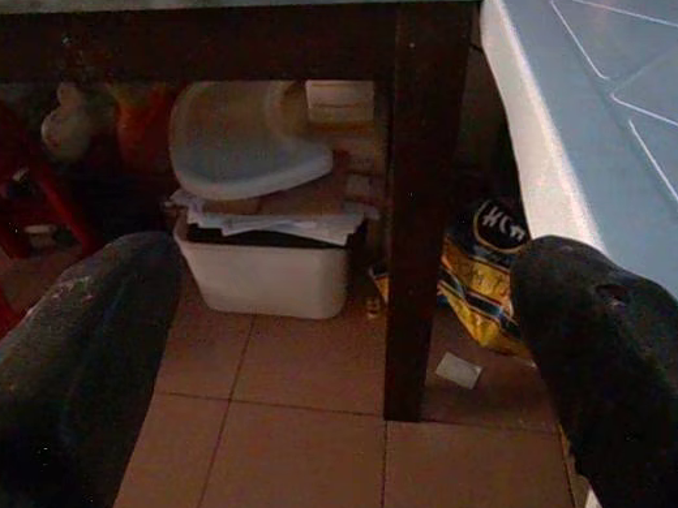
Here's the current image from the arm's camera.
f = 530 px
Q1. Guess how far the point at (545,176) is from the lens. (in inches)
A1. Approx. 8.6 in

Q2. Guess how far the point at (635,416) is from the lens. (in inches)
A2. Approx. 2.7 in

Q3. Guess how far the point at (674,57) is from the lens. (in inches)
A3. Approx. 10.6 in

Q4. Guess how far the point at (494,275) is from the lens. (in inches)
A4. Approx. 34.9 in

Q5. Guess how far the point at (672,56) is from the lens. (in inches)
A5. Approx. 10.6 in

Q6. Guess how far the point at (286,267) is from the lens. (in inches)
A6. Approx. 37.2 in

